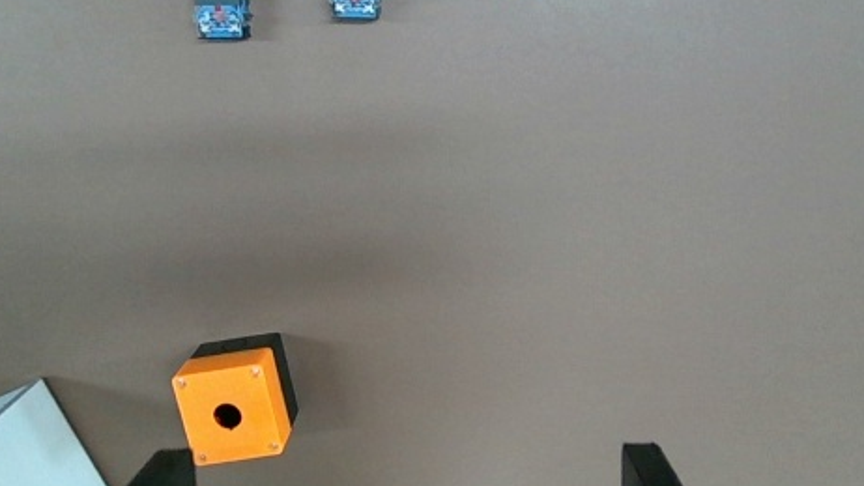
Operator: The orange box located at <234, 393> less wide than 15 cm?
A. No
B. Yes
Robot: B
